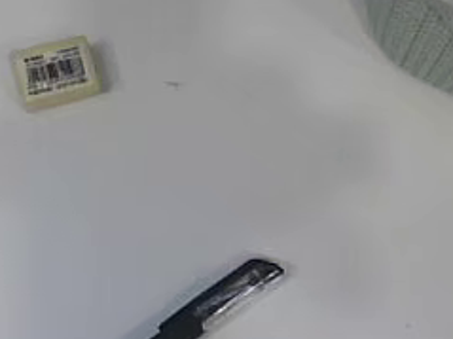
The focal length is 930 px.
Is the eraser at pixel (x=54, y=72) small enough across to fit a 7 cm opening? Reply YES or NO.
YES
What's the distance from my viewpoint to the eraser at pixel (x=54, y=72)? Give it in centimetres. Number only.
37.2
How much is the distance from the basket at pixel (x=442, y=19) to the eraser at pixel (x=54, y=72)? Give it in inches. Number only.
6.1
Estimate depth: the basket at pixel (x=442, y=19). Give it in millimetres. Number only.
302
